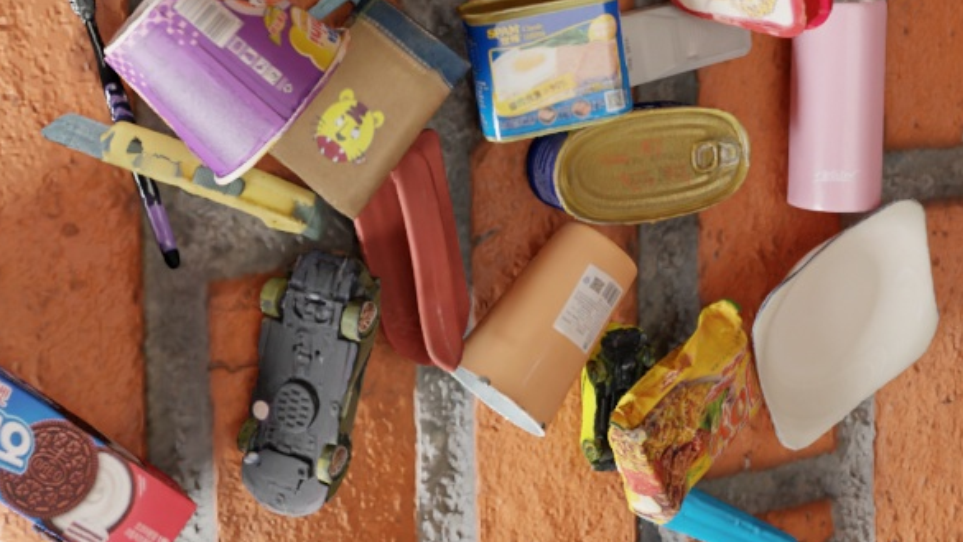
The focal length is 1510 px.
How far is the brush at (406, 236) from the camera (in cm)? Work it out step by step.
Opposite edges: (407, 149), (452, 370)
Physical size across the line of sight ≈ 13.7 cm
Apparent size = √((452 − 407)² + (370 − 149)²) = 226 px
Distance = focal length × physical size ÷ apparent size = 1510 × 13.7 ÷ 226 = 91.5 cm
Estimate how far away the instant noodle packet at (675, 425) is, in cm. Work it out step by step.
Opposite edges: (747, 334), (624, 492)
Physical size across the line of sight ≈ 13.4 cm
Apparent size = √((747 − 624)² + (492 − 334)²) = 200 px
Distance = focal length × physical size ÷ apparent size = 1510 × 13.4 ÷ 200 = 101.2 cm
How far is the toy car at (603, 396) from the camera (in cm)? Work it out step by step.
Opposite edges: (638, 327), (587, 460)
Physical size across the line of sight ≈ 9.6 cm
Apparent size = √((638 − 587)² + (460 − 327)²) = 142 px
Distance = focal length × physical size ÷ apparent size = 1510 × 9.6 ÷ 142 = 102.1 cm
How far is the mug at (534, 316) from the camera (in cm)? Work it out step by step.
Opposite edges: (597, 229), (492, 410)
Physical size across the line of sight ≈ 13.3 cm
Apparent size = √((597 − 492)² + (410 − 229)²) = 209 px
Distance = focal length × physical size ÷ apparent size = 1510 × 13.3 ÷ 209 = 96.1 cm
